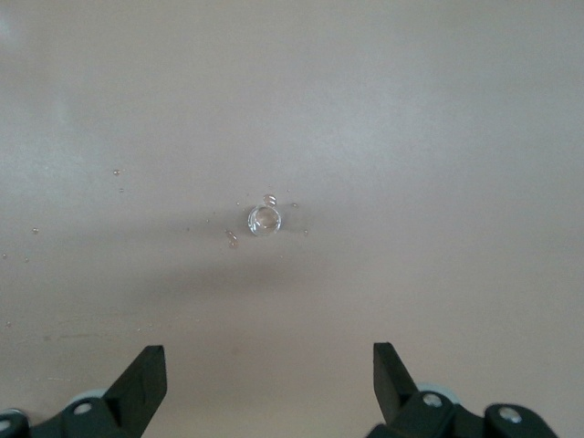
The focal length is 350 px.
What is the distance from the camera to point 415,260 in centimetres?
61.8

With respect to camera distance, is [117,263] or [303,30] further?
[117,263]

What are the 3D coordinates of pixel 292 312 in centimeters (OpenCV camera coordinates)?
(-0.3, 16.5, 63.1)

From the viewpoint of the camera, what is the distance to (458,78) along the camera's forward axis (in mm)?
575

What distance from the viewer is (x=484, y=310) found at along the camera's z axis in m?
0.632

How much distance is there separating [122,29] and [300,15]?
0.947ft

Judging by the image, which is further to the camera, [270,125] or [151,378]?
[270,125]

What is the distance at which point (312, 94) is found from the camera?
579 millimetres

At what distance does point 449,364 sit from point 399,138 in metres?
0.422

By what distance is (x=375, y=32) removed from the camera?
1.855ft

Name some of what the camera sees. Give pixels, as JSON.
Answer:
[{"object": "glass", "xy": [264, 220]}]

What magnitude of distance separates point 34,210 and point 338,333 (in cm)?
57.8

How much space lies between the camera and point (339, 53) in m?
0.570

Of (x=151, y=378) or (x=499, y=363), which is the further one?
(x=499, y=363)

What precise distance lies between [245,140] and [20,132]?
381 millimetres

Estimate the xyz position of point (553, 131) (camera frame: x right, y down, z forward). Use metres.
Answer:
(0.434, -0.148, 0.586)

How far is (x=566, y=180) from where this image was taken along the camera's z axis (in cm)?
59.7

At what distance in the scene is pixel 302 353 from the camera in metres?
0.642
